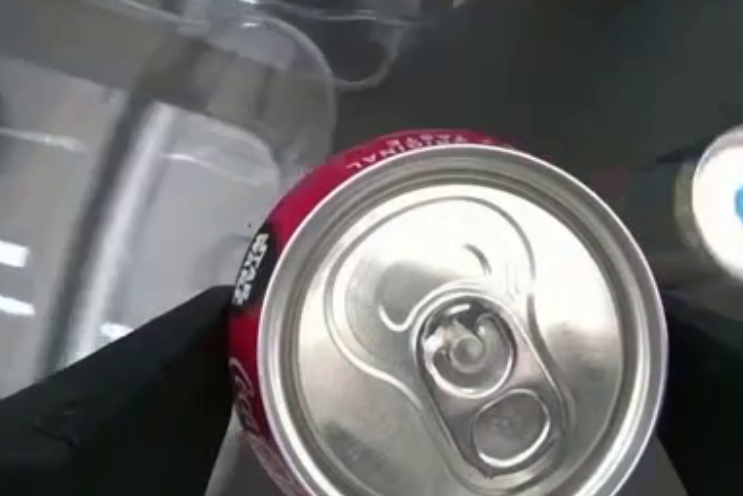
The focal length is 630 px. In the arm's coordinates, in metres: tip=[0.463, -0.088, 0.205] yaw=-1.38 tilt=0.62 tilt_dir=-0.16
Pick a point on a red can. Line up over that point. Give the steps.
Red can: pixel (448, 337)
Going straight down, the gripper lands at: (438, 320)
Gap right in the picture ~ -0.007 m
Gap up in the picture ~ -0.004 m
Picture right, in the arm's axes = (cos(yaw), sin(yaw)) = (cos(-1.38), sin(-1.38)) = (0.190, -0.982)
Picture up, in the arm's axes = (-sin(yaw), cos(yaw)) = (0.982, 0.190)
Move = gap right * picture right + gap up * picture up = -0.007 * (0.190, -0.982) + (-0.004) * (0.982, 0.190) = (-0.005, 0.006) m
Target = tip + move = (0.463, -0.088) + (-0.005, 0.006) = (0.458, -0.082) m
Length of the move = sqrt((-0.005)**2 + 0.006**2) = 0.008 m
Lined up already (within 0.02 m)? 0.008 < 0.02, so yes
